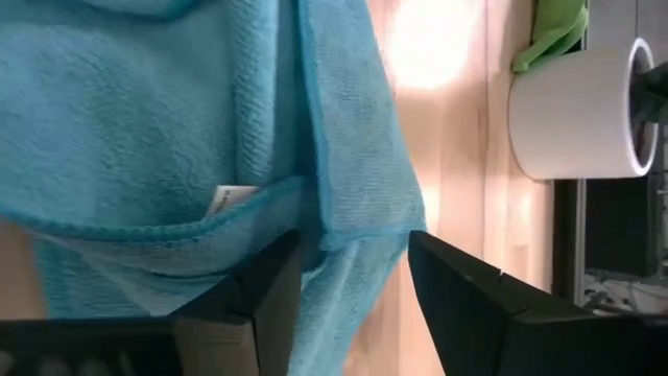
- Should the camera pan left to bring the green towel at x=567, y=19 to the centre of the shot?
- no
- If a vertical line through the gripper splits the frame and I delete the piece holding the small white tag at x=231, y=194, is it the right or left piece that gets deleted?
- left
